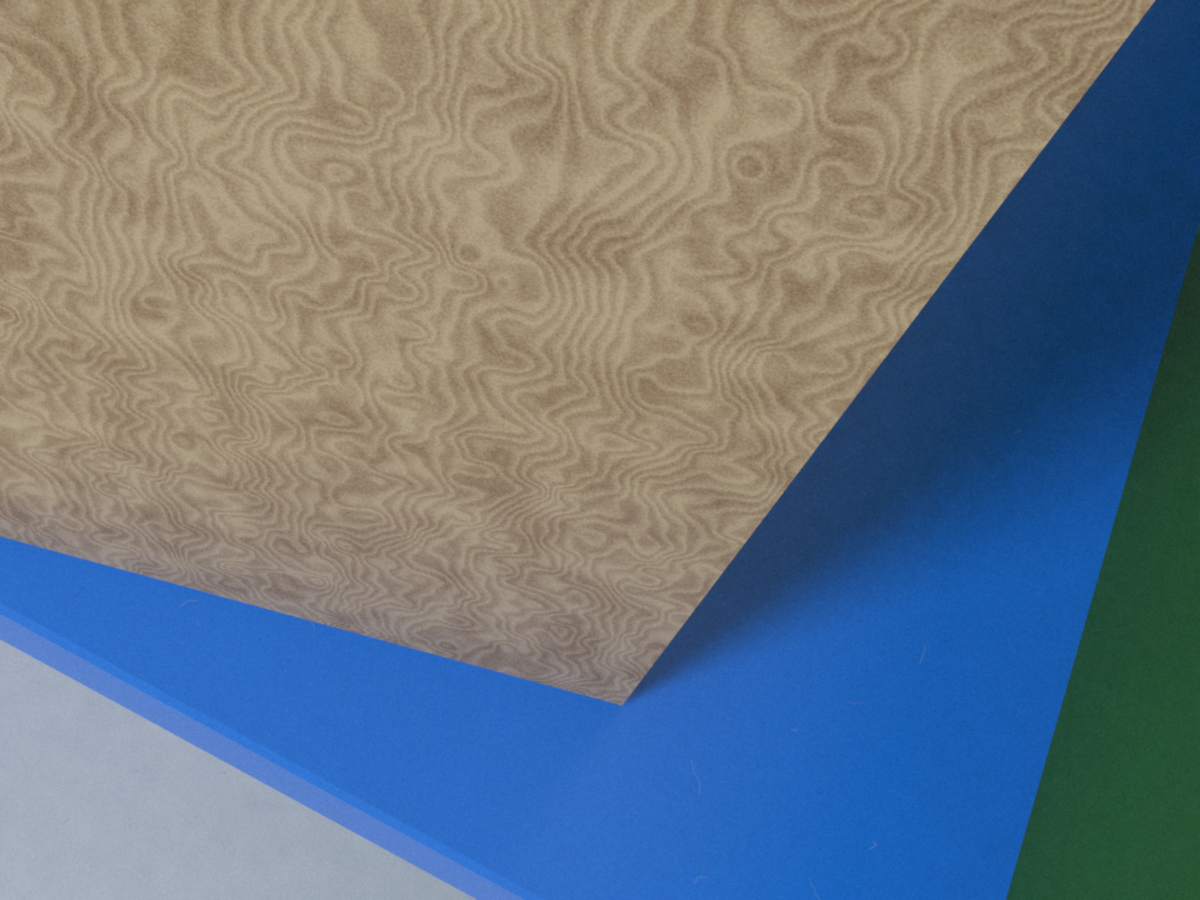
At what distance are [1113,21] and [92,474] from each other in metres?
0.252

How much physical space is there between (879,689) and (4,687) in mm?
908

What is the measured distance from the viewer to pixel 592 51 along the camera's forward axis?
0.619 feet

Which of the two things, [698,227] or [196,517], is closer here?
[698,227]

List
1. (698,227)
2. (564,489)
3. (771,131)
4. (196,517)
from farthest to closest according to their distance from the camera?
(196,517)
(564,489)
(698,227)
(771,131)

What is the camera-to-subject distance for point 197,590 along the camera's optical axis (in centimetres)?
38.1

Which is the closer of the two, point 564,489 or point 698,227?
point 698,227

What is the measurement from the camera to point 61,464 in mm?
330

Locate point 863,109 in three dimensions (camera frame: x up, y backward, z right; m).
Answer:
(0.046, -0.188, 0.036)

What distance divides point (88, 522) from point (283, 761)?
0.080 metres

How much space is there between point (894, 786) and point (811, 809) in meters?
0.027

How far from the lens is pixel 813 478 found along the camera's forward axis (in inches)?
17.48

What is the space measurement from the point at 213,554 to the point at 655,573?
4.70 inches

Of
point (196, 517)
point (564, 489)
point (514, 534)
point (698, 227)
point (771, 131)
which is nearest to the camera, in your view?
point (771, 131)

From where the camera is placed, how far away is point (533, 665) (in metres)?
0.380

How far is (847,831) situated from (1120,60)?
1.182 ft

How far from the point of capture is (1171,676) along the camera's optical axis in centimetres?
36.3

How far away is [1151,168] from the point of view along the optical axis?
1.806 ft

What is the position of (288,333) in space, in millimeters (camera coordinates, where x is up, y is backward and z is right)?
(22, -263, -59)

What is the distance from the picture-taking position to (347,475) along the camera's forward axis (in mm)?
307

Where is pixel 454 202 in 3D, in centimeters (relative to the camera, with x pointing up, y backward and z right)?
(3.9, -22.1, -2.3)

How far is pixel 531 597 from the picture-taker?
0.343 metres
